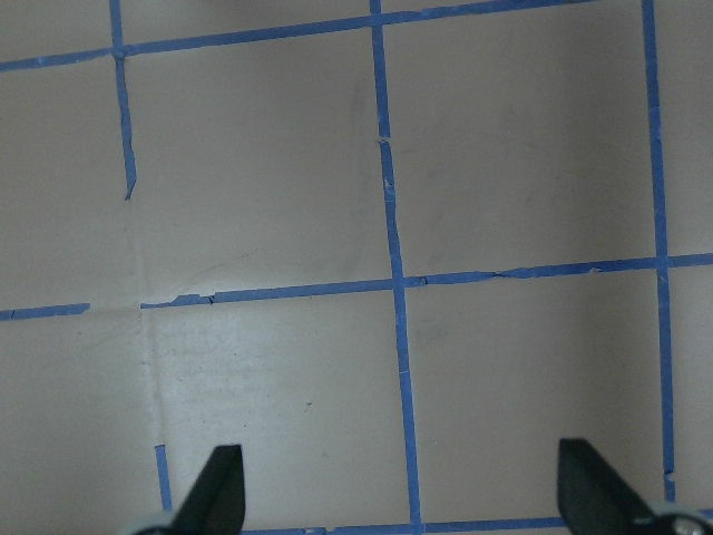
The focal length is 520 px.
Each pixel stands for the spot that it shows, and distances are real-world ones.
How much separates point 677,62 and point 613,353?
26.4 cm

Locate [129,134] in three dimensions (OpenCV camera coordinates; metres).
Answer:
(-0.217, -0.126, 0.490)

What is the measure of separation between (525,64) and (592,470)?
1.370 ft

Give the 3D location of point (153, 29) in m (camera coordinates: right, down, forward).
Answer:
(-0.192, -0.222, 0.481)

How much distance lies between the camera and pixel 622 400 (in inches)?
18.81

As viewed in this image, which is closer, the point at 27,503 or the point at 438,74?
the point at 438,74

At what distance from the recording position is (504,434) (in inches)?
19.21

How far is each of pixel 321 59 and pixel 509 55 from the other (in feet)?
0.554

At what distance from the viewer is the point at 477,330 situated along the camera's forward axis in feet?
1.581

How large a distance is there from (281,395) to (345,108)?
27.7 centimetres

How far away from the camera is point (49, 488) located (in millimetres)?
524

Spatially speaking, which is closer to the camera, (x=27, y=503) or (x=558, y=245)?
(x=558, y=245)

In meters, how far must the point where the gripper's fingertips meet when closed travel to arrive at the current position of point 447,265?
0.332

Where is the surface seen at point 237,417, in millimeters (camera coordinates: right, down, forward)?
(-118, 146, 505)

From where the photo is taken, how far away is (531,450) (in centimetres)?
48.7

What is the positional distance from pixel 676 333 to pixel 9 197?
0.644m

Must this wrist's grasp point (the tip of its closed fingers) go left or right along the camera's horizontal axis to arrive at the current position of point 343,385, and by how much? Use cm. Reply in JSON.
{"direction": "left", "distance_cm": 2.6}

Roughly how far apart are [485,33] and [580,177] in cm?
15.4

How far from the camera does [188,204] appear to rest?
49.2 centimetres

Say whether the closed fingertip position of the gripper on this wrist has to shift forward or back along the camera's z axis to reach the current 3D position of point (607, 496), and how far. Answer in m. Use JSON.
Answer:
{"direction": "back", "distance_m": 0.045}

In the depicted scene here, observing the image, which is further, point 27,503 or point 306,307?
point 27,503

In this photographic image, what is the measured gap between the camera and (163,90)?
48.5 centimetres

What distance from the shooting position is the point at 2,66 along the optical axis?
49.4 cm

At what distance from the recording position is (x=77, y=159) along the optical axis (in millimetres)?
496

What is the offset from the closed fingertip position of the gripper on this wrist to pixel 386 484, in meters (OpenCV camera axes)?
(0.014, 0.151, 0.339)
